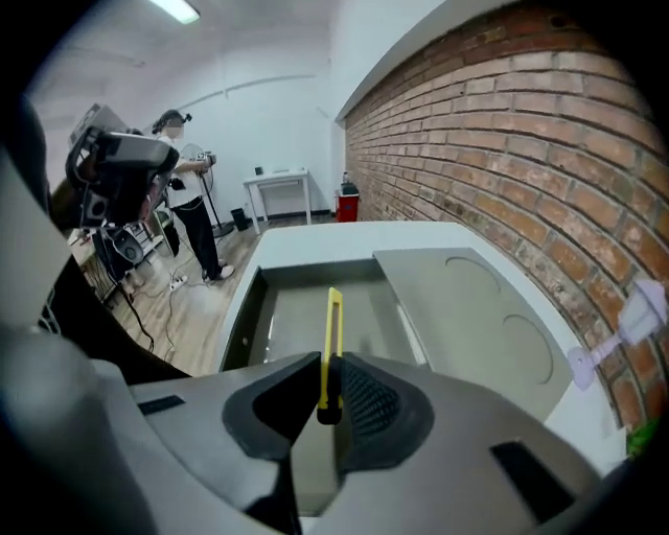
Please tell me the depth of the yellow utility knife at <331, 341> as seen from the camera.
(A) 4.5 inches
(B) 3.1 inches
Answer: A
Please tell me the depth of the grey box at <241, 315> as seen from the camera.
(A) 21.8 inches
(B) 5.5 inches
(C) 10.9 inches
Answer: B
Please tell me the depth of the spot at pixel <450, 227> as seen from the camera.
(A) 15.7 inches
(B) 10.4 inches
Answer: A
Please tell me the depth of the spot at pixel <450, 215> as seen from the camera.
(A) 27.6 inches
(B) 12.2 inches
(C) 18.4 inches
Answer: C
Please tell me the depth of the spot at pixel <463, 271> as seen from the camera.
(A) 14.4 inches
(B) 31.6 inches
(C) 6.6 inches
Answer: C
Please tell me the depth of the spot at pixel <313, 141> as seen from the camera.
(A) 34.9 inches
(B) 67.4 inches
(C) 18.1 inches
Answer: B
